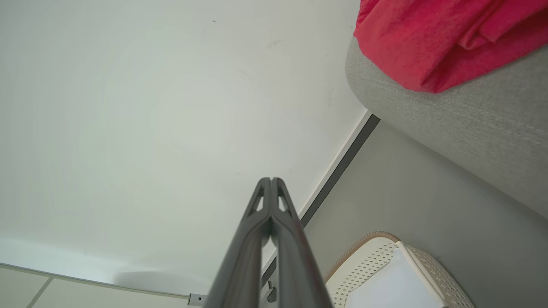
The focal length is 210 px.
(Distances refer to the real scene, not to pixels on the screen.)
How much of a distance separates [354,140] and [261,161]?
13.31 inches

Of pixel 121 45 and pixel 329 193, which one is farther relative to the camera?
pixel 329 193

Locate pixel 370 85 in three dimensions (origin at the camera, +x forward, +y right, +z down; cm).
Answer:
(31.7, 15.0, -13.1)

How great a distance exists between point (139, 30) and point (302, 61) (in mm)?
430

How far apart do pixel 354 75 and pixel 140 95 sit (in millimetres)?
571

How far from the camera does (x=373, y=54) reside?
0.219 m

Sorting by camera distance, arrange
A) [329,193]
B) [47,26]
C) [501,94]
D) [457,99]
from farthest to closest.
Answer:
[329,193], [47,26], [457,99], [501,94]

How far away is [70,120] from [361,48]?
790mm

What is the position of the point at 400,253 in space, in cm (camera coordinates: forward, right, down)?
(45.2, 28.3, 18.2)

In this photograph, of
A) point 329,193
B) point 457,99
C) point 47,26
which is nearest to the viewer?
point 457,99

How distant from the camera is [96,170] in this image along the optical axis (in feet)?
2.263

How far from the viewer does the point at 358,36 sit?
233 millimetres

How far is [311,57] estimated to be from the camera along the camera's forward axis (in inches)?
23.15

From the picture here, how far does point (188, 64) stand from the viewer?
0.564 metres

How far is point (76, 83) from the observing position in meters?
0.550

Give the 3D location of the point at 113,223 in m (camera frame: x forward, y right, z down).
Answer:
(0.816, -0.632, 0.209)

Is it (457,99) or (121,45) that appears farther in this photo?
(121,45)

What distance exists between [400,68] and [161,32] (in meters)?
0.575

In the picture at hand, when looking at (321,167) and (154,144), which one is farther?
(321,167)

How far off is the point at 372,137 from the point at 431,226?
14.03 inches

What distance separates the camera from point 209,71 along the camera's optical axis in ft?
1.893

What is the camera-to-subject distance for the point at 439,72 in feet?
0.576

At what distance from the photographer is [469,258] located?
1.259 ft
